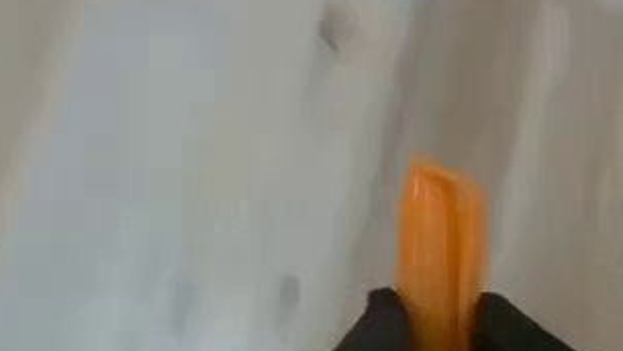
Q: Depth-wise, which is further back, the orange-capped marker @ (440, 274) or the surface at (211, 139)?
A: the surface at (211, 139)
Q: Please tell me the depth of the surface at (566, 256) as seen from the camera.
A: 16.9cm
Q: Give the depth of the surface at (595, 301) relative to the camera.
A: 16.5cm
